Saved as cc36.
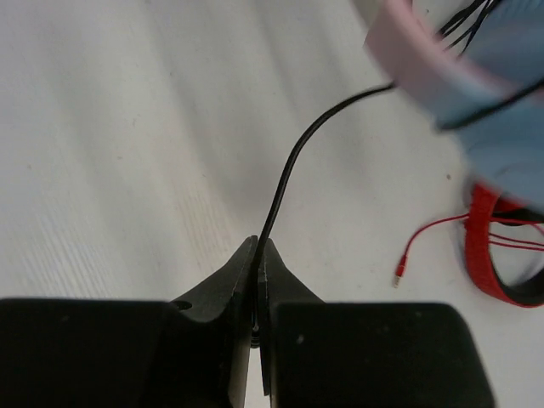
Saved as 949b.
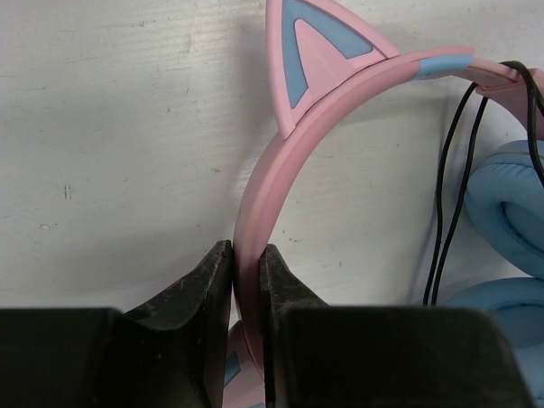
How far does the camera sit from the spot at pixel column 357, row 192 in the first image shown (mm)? about 358 millimetres
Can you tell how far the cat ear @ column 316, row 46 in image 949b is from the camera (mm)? about 124 millimetres
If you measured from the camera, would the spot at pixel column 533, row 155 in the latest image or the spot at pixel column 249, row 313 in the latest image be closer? the spot at pixel column 249, row 313 in the latest image
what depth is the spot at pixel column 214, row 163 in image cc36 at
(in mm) about 307 millimetres
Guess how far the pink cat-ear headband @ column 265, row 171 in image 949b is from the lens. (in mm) about 124 millimetres
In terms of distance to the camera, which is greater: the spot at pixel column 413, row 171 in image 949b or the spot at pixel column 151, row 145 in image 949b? the spot at pixel column 413, row 171 in image 949b
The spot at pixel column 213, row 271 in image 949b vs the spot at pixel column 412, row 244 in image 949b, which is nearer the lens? the spot at pixel column 213, row 271 in image 949b
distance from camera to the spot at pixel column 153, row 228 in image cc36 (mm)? about 286 millimetres
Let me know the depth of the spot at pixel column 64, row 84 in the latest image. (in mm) about 139 millimetres
